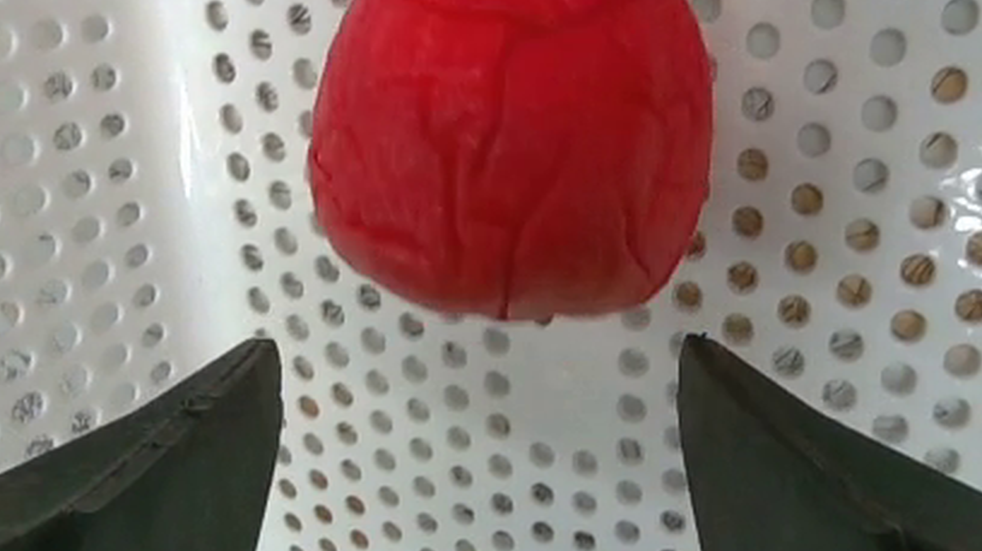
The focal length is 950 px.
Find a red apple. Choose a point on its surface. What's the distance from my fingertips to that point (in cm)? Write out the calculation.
Where the fingertips would meet: pixel (478, 358), depth ~ 14.9 cm
Red apple: pixel (511, 111), depth ~ 13.1 cm
Ahead = object depth - fingertip depth = 13.1 - 14.9 = -1.8 cm
Right of the fingertips ~ 0.5 cm
Down from the fingertips ~ -3.6 cm
Total distance = sqrt(ahead**2 + right**2 + down**2) = sqrt((-1.8)**2 + 0.5**2 + (-3.6)**2) = 4.1 cm
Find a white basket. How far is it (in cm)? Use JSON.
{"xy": [6, 10], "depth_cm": 18.5}
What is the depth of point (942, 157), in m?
0.169
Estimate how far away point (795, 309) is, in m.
0.189
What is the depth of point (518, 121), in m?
0.131
